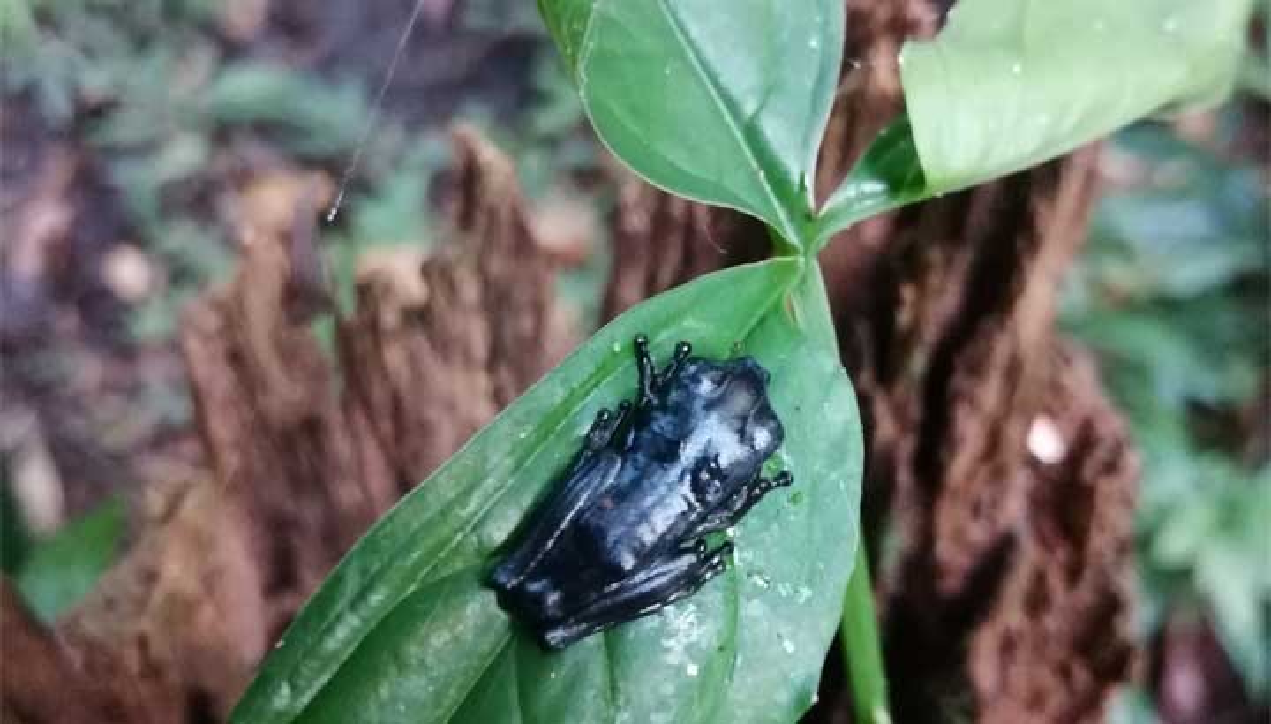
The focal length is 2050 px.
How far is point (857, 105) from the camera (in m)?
0.239
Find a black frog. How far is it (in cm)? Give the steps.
Pixel: (646, 498)
Endpoints: (533, 629), (759, 368)
Apparent size = √((759 - 533)² + (629 - 368)²) = 345 px
Real size ≈ 3.4 cm
Depth = focal length × real size / apparent size = 2050 × 3.4 / 345 = 20.2 cm
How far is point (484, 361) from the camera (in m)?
0.264
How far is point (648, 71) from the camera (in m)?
0.194
